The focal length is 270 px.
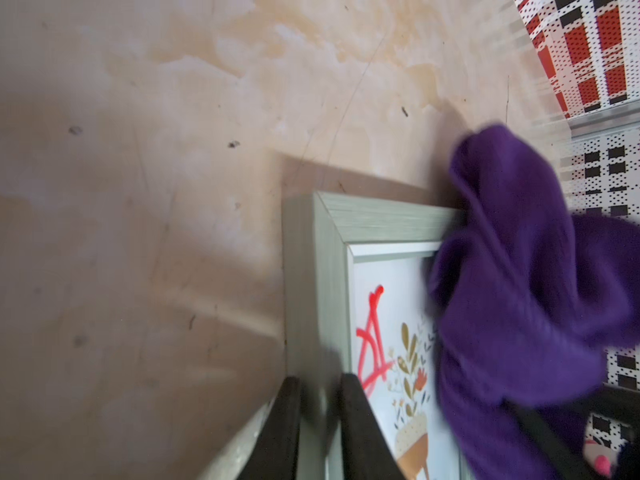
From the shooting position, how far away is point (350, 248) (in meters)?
0.106

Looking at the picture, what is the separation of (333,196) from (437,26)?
168mm

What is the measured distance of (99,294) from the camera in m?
0.067

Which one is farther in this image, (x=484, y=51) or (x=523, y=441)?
(x=484, y=51)

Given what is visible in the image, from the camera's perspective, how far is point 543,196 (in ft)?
0.453

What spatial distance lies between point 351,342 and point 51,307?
88mm

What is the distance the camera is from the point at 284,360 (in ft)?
0.331

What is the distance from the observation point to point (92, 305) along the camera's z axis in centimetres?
6.6

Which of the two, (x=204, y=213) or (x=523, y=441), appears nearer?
(x=204, y=213)

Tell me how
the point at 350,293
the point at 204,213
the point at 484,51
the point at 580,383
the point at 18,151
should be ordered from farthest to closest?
the point at 484,51
the point at 580,383
the point at 350,293
the point at 204,213
the point at 18,151

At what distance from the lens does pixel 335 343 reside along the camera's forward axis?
0.095m

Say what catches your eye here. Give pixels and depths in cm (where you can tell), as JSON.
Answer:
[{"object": "deep purple cloth", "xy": [532, 291]}, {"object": "red scribble", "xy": [372, 345], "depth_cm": 12.7}]

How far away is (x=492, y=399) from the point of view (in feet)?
0.490

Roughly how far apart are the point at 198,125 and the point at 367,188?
0.078m

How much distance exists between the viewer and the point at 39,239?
0.059 meters

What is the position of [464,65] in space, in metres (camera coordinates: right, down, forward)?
(0.115, -0.130, 0.214)

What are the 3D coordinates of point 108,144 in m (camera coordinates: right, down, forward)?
(-0.055, -0.023, 0.068)

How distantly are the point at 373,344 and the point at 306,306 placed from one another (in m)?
0.050
